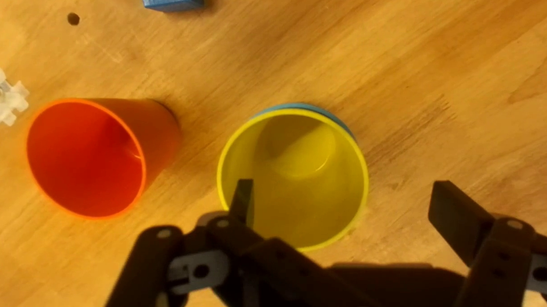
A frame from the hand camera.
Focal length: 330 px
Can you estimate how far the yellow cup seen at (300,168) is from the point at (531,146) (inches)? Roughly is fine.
7 in
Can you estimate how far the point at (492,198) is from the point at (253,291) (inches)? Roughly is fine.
10 in
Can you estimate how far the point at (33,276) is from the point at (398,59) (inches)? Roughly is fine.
16 in
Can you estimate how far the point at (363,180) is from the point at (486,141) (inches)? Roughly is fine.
6 in
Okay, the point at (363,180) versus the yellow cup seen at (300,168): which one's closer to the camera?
The point at (363,180)
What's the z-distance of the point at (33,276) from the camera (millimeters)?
343 mm
